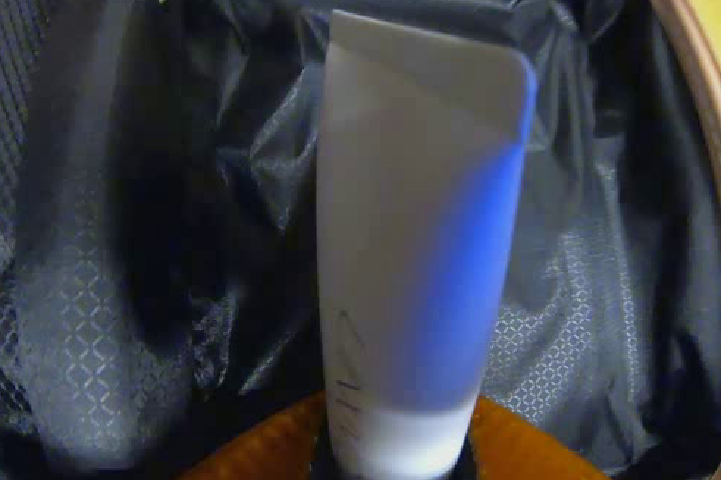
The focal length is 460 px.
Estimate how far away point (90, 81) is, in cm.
8.8
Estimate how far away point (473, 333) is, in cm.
7.2
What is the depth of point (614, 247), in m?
0.203
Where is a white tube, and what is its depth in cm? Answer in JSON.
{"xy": [426, 107], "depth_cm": 5.9}
